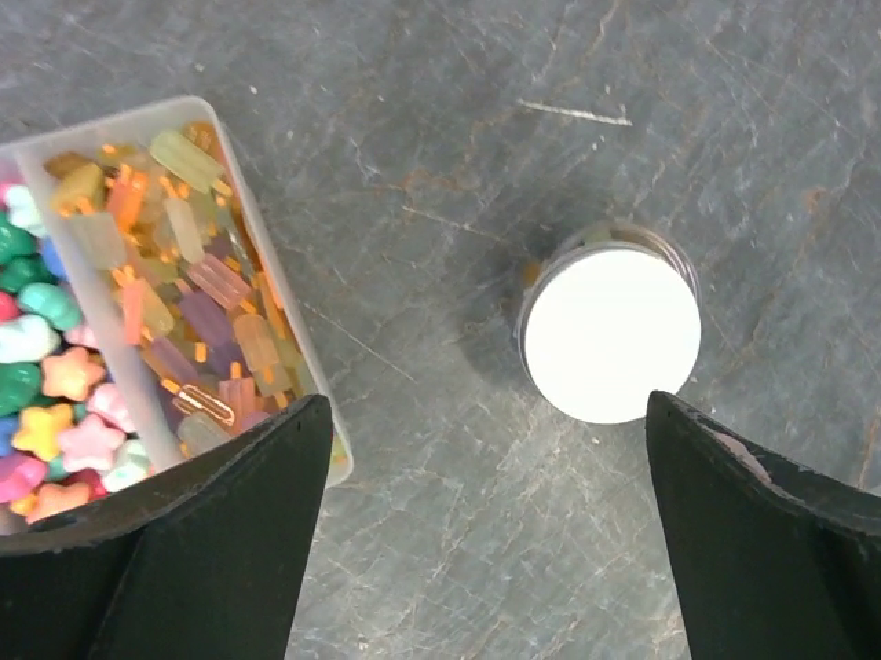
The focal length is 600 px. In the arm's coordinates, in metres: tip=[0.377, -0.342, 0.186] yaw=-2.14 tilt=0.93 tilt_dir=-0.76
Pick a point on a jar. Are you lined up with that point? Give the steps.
Jar: at (607, 326)
Going straight down, the gripper lands at: (409, 374)
Error right in the picture ~ 0.080 m
Error up in the picture ~ 0.023 m
Picture right, in the arm's axes = (cos(yaw), sin(yaw)) = (cos(-2.14), sin(-2.14)) = (-0.539, -0.842)
Picture up, in the arm's axes = (-sin(yaw), cos(yaw)) = (0.842, -0.539)
Move = error right * picture right + error up * picture up = 0.080 * (-0.539, -0.842) + 0.023 * (0.842, -0.539) = (-0.024, -0.080) m
Goal = tip + move = (0.377, -0.342) + (-0.024, -0.080) = (0.353, -0.422) m
Distance to move = sqrt((-0.024)**2 + (-0.080)**2) = 0.084 m
Lined up (within 0.02 m)? 0.084 >= 0.02, so no
